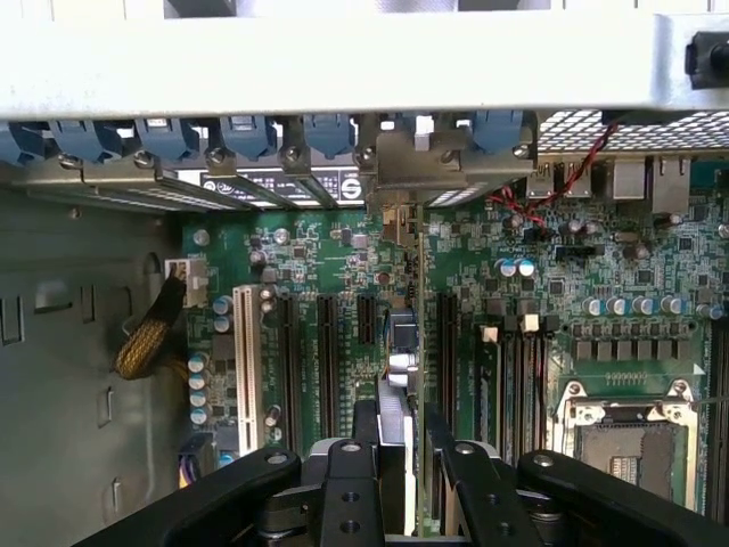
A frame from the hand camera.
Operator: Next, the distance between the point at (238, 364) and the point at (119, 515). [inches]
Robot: That's roughly 3.1 inches.
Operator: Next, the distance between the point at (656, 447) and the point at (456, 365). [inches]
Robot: That's roughly 4.5 inches.
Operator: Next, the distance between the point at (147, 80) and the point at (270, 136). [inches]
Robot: That's roughly 1.4 inches.
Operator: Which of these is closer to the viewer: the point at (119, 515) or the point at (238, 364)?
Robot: The point at (119, 515) is the nearer one.
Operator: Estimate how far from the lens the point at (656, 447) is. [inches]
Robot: 9.2 inches or so.
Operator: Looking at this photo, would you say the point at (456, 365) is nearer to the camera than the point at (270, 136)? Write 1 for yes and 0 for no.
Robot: 0
